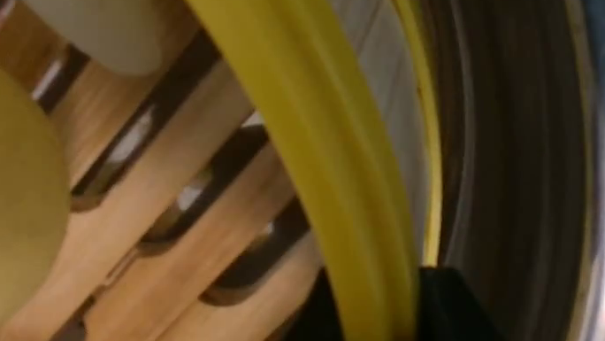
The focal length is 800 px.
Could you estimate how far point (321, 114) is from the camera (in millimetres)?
72

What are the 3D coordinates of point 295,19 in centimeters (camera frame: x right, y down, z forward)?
(-0.1, -1.3, 6.9)

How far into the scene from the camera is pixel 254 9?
0.066 m

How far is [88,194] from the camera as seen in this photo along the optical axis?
0.395 feet

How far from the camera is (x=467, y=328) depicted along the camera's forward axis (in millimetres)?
95

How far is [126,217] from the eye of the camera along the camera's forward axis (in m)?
0.121

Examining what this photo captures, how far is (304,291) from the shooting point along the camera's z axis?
0.406 feet

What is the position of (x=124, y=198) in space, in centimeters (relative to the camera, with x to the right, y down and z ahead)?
(-2.6, 0.4, 12.0)

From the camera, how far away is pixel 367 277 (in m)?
0.081

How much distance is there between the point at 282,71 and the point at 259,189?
4.9 cm

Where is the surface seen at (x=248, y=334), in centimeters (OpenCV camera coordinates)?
(-0.8, 2.6, 12.9)

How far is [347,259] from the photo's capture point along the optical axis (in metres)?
0.080

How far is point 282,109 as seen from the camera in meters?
0.071
